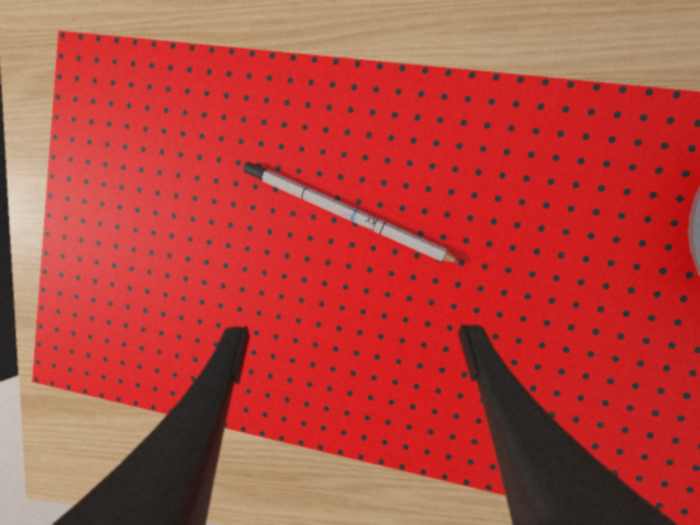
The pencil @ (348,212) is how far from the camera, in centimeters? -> 22 cm
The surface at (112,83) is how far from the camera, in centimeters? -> 24 cm
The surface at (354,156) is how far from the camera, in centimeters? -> 22 cm
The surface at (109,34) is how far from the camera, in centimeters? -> 24 cm
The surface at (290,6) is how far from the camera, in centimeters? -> 22 cm
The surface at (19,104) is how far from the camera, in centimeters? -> 25 cm
